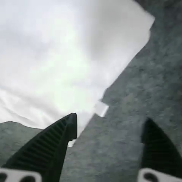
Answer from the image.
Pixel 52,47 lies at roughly 18.1cm from the camera.
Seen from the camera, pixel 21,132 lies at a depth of 23.0cm.
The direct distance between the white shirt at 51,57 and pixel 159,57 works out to 11.6cm.
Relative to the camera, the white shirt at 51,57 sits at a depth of 18.6cm.
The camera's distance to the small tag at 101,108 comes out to 21.3cm.
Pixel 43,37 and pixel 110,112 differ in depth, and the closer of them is pixel 43,37.
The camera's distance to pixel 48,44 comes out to 18.0cm.
